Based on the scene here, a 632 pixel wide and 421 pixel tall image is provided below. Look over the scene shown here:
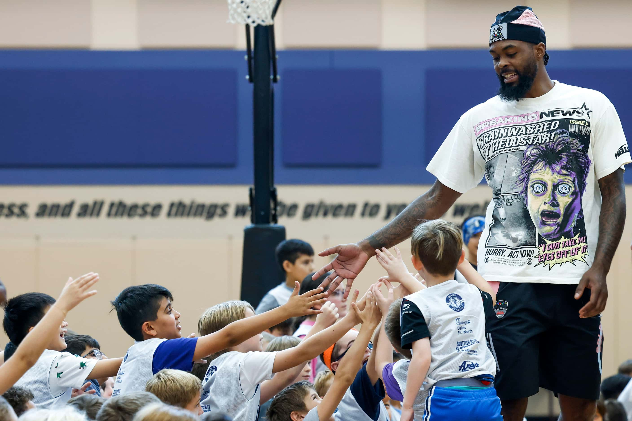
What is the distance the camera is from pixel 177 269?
656 inches

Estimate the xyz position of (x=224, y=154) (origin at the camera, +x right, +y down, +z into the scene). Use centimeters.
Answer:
(-112, -69, 1691)

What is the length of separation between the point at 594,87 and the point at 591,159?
12.2 meters

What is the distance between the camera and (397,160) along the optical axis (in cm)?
1697

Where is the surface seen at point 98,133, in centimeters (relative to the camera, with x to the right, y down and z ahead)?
(-262, -93, 1675)

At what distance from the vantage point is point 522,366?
4.86 m

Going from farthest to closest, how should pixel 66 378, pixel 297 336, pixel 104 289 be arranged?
1. pixel 104 289
2. pixel 297 336
3. pixel 66 378

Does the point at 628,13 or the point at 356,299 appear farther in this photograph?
the point at 628,13

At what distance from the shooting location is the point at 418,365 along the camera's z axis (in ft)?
15.4

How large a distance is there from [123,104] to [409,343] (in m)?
12.3

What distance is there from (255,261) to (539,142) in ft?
21.9

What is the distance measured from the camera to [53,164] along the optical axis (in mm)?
16734

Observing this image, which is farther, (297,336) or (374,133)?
(374,133)

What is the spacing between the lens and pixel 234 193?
16969 millimetres

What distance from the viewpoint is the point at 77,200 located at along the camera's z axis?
55.1 ft

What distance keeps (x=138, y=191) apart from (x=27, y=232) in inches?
55.6

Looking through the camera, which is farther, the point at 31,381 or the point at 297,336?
the point at 297,336

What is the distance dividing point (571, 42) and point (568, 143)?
40.8 feet

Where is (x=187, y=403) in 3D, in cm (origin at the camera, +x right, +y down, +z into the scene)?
(-48, 73, 523)

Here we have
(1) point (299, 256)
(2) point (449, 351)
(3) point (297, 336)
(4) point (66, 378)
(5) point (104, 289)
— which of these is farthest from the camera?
(5) point (104, 289)

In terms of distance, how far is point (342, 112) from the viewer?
16906 millimetres

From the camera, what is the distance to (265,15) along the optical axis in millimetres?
11172

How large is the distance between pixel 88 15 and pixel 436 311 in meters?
12.7
